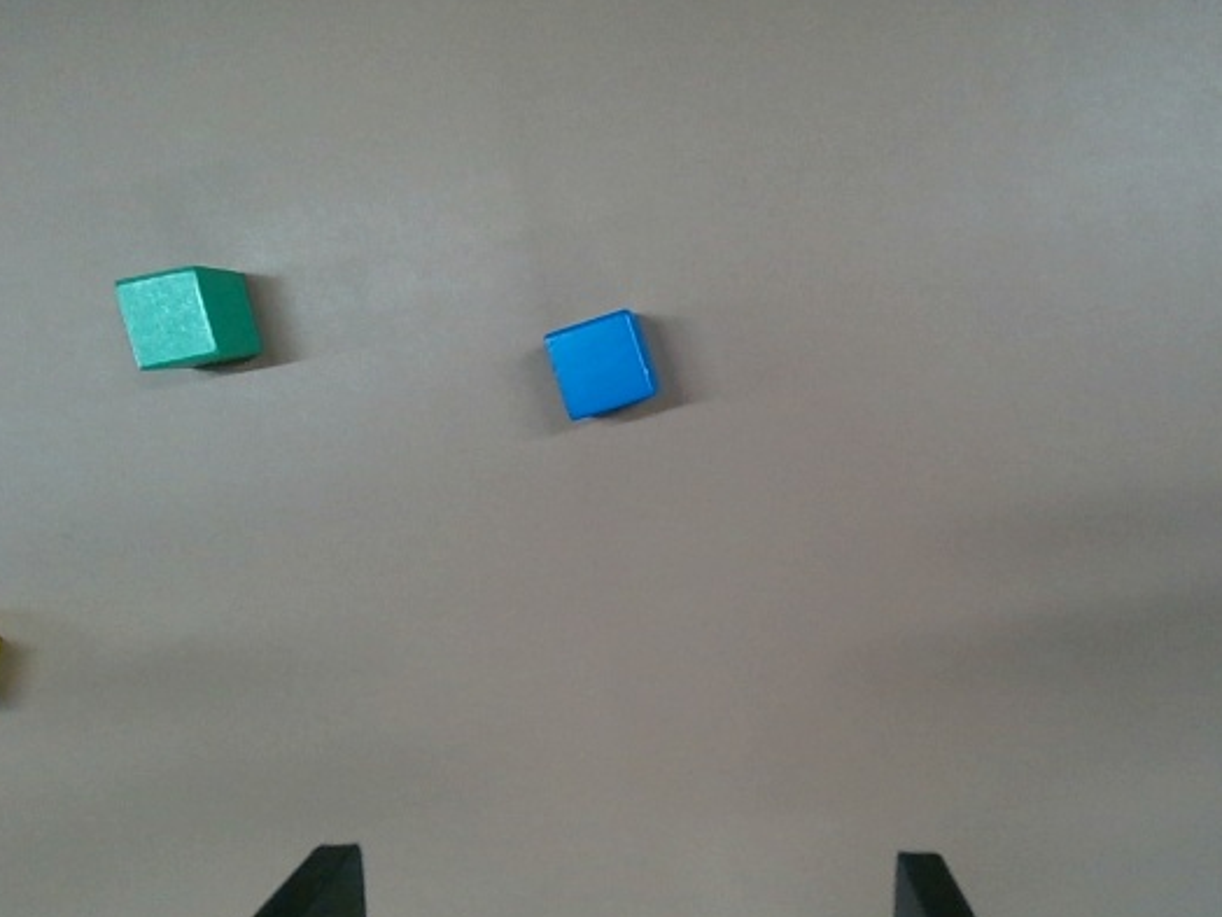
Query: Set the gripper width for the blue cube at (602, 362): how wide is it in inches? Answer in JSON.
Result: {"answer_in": 2.0}
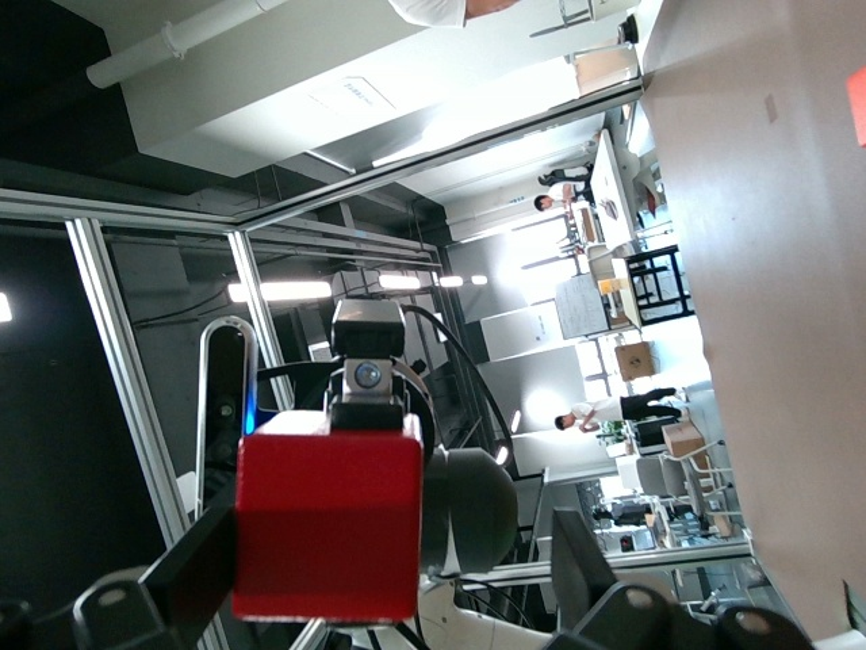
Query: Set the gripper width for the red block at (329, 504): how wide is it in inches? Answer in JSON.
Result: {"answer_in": 2.0}
